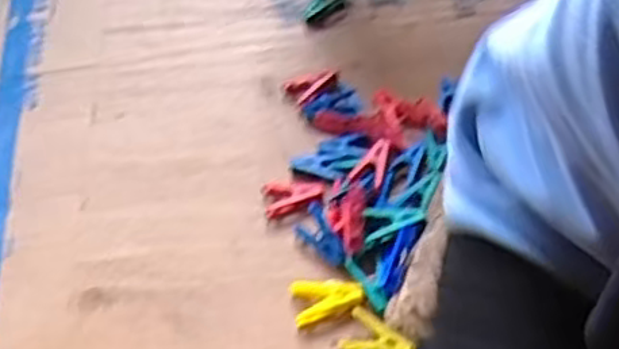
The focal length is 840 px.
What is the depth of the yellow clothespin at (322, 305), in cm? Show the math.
Endpoints: (290, 298), (365, 298)
Physical size ≈ 6.0 cm
Size in the image = 365 − 290 = 75 px
Depth = focal length × physical size / size in the image = 840 × 6.0 / 75 = 67.2 cm
